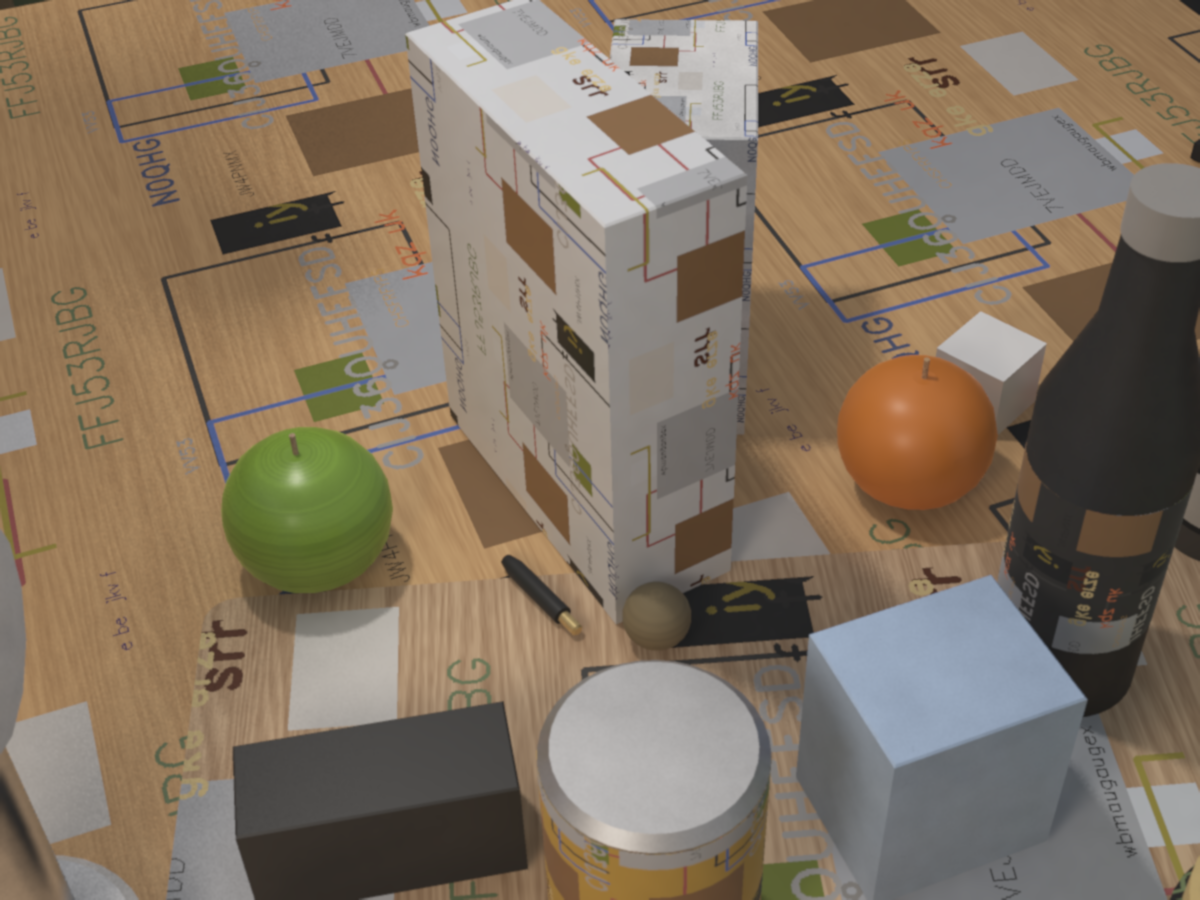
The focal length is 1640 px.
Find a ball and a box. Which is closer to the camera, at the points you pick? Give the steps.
Ball: at (656, 616), depth ≈ 66.5 cm
Box: at (584, 294), depth ≈ 59.0 cm
Compare the depths: 59.0 < 66.5
Closer to the camera: box
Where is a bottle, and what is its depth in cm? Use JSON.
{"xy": [1114, 449], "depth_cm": 55.8}
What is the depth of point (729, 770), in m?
0.51
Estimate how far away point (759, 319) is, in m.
0.84
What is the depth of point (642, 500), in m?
0.65
